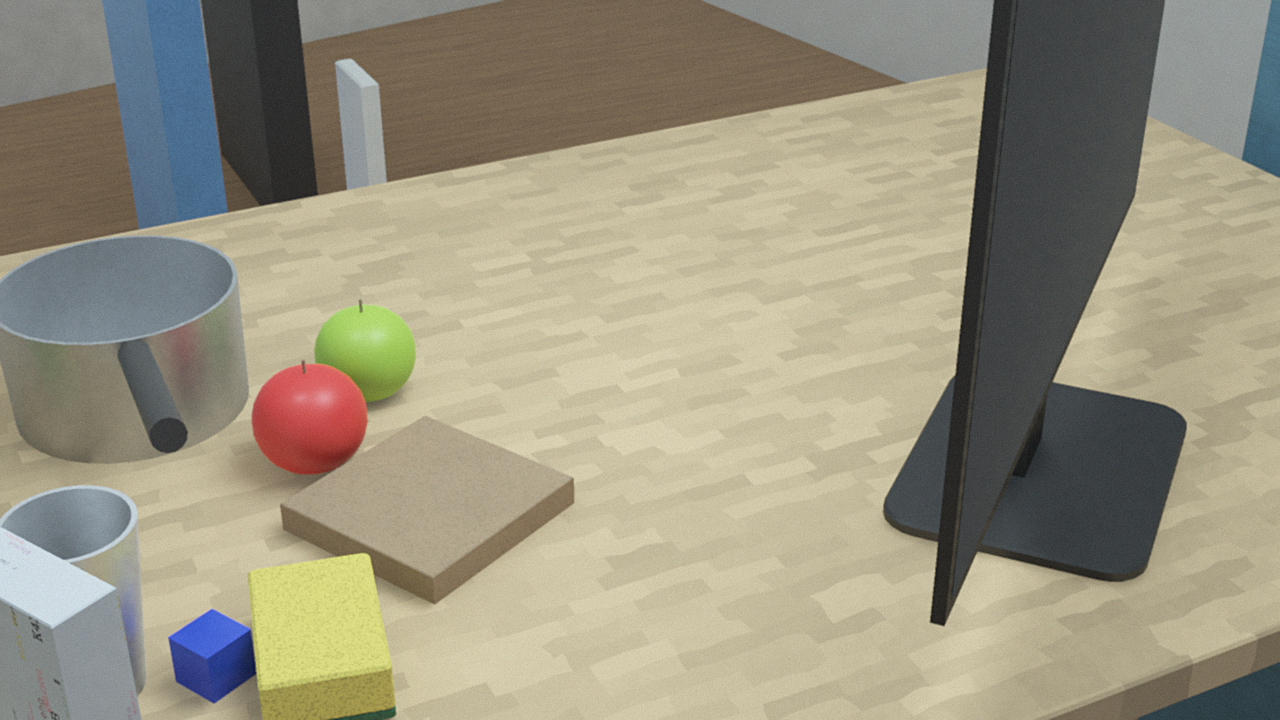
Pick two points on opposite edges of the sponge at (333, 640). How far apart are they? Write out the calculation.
Physical span ≈ 7.1 cm
Endpoints: (255, 649), (385, 635)
Span in pixels = √((385 − 255)² + (649 − 635)²) = 131 px
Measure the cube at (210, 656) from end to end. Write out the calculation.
Physical span ≈ 5.2 cm
Endpoints: (176, 680), (250, 630)
Span in pixels = √((250 − 176)² + (680 − 630)²) = 89 px
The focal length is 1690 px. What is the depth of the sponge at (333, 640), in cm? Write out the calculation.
Depth = focal length × physical span ÷ span in pixels = 1690 × 7.1 ÷ 131 = 91.6 cm
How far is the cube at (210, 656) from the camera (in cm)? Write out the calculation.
Depth = focal length × physical span ÷ span in pixels = 1690 × 5.2 ÷ 89 = 98.7 cm
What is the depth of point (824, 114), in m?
1.74
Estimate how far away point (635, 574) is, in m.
1.05
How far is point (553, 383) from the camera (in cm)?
125.7
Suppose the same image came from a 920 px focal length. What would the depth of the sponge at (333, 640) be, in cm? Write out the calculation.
Depth = focal length × physical span ÷ span in pixels = 920 × 7.1 ÷ 131 = 49.9 cm
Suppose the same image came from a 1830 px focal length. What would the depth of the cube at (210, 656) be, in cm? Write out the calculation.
Depth = focal length × physical span ÷ span in pixels = 1830 × 5.2 ÷ 89 = 106.9 cm
